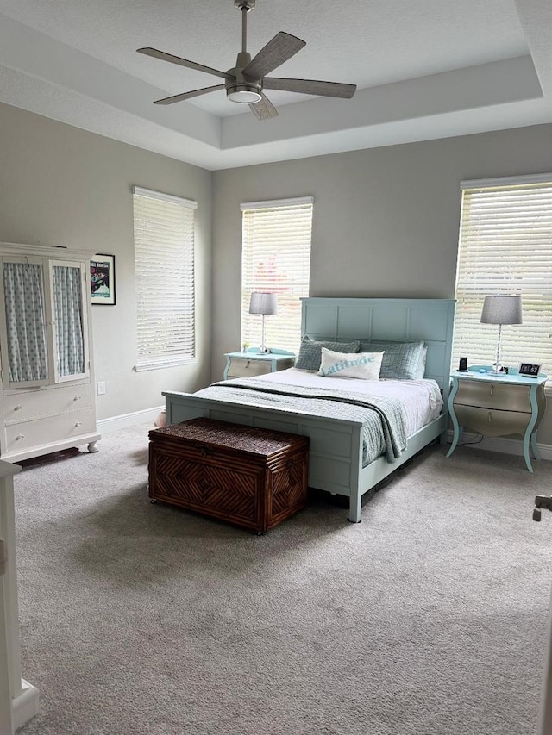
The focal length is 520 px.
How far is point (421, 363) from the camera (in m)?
4.781
